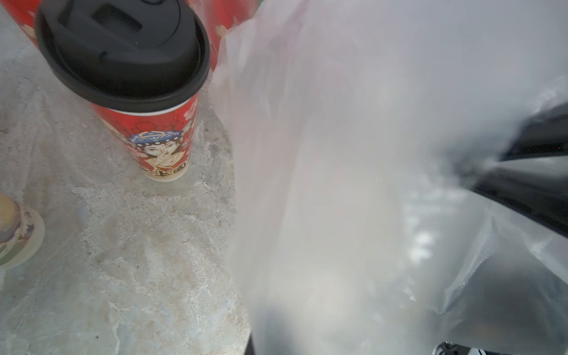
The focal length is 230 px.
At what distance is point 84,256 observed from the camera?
0.718ft

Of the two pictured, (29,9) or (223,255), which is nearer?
(29,9)

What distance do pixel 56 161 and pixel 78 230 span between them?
76 mm

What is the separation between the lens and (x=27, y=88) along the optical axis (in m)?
0.246

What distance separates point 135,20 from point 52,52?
0.044 meters

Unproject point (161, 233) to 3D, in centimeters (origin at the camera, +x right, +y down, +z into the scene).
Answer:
(-14.2, 6.1, 25.1)

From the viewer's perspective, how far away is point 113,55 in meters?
0.110

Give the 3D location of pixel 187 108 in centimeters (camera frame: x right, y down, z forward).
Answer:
(-6.8, -4.5, 15.6)

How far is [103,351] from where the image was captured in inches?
7.96

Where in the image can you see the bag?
(357, 189)

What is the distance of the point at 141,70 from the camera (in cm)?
11.6

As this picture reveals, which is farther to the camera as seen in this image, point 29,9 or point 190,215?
point 190,215

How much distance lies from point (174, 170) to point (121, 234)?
87 mm

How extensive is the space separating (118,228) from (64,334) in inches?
3.78

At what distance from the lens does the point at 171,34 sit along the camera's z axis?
0.128 m

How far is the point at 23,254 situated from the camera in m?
0.190

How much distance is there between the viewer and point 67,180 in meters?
0.234

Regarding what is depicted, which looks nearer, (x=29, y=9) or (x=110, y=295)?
(x=29, y=9)
